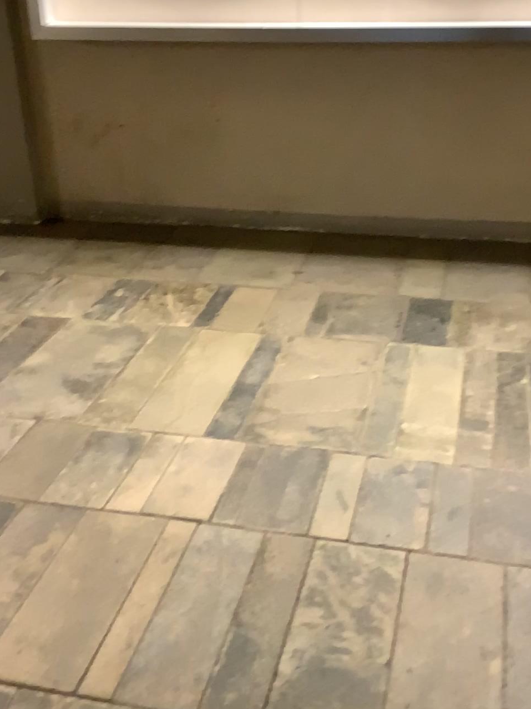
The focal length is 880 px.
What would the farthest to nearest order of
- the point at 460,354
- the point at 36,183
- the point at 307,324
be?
the point at 36,183 > the point at 307,324 > the point at 460,354

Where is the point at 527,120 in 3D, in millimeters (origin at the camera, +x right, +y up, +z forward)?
(928, 825, 3033)

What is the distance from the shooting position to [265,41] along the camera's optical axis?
311cm

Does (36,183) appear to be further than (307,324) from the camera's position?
Yes

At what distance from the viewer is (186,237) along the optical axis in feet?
11.2

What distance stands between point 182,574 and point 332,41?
2067 millimetres

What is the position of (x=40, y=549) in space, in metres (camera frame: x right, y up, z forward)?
(-0.45, -0.39, 1.79)

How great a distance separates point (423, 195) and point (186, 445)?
1.61 metres

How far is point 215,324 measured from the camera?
106 inches

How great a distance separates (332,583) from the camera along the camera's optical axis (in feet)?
5.49

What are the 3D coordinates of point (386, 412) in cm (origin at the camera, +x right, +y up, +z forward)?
(30, -14, 221)

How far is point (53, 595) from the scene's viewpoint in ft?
5.49

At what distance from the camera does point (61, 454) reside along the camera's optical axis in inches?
82.2

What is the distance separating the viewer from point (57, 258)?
327 cm

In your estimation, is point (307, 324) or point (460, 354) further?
point (307, 324)

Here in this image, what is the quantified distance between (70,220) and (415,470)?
216 centimetres

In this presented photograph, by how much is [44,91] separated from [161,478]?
2057 millimetres

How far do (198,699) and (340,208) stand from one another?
223 centimetres

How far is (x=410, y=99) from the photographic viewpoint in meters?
3.10

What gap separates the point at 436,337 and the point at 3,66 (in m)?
2.02

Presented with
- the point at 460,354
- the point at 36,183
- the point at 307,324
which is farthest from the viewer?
the point at 36,183

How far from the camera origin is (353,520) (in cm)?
184
